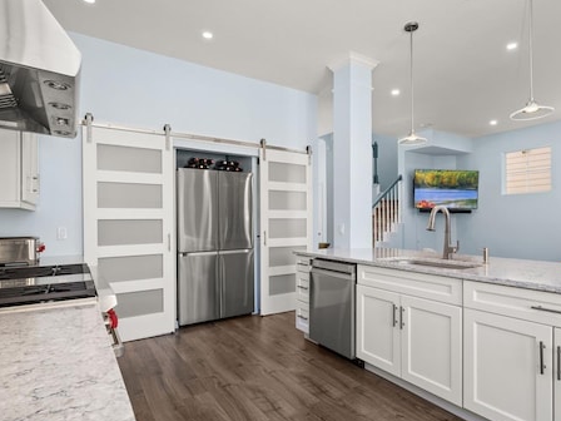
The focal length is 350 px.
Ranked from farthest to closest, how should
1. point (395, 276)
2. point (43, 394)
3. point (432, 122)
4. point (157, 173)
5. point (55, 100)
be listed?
1. point (432, 122)
2. point (157, 173)
3. point (395, 276)
4. point (55, 100)
5. point (43, 394)

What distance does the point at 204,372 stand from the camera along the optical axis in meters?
2.87

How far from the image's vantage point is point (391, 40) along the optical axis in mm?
3512

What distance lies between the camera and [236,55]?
3.95 meters

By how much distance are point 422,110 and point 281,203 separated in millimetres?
3098

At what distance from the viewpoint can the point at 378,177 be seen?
329 inches

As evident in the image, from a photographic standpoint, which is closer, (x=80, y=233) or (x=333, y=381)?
(x=333, y=381)

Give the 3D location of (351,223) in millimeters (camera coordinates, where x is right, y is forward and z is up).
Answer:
(795, 3784, -149)

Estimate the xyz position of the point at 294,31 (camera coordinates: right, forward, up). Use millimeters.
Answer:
(159, 3440, 1714)

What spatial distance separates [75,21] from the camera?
342 centimetres

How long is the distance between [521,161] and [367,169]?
5033 mm

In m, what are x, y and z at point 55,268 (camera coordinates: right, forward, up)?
(-1.54, 2.58, -0.41)

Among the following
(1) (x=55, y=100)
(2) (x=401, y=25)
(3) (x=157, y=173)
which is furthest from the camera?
(3) (x=157, y=173)

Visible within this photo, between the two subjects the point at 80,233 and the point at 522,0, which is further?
the point at 80,233

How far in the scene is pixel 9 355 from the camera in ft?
3.38

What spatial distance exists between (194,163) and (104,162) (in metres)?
0.96

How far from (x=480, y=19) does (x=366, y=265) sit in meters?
2.50

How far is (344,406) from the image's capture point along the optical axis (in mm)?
2241

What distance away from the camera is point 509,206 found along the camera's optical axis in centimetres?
691

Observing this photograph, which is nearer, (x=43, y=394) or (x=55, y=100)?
(x=43, y=394)

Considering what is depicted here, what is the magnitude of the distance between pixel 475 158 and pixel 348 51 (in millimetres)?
5373

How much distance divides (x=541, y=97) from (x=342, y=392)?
5.26m

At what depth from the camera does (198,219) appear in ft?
13.9
